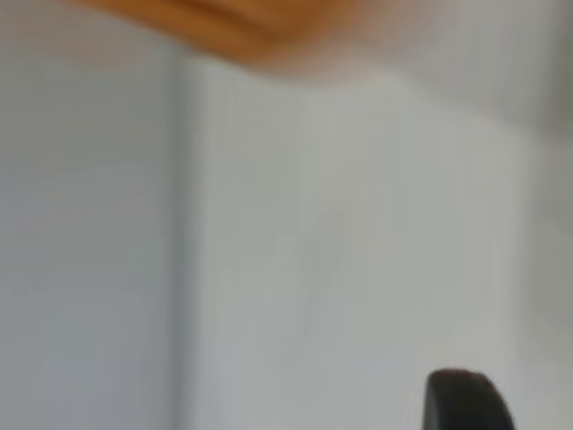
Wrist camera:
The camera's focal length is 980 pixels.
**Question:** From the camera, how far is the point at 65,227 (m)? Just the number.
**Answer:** 0.609

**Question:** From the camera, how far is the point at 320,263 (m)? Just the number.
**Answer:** 0.577

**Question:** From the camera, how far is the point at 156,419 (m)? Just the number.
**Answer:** 0.694

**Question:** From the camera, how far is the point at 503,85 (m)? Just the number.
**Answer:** 0.498

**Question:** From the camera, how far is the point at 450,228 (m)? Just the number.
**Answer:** 0.530

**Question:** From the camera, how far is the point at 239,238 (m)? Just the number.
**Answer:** 0.605

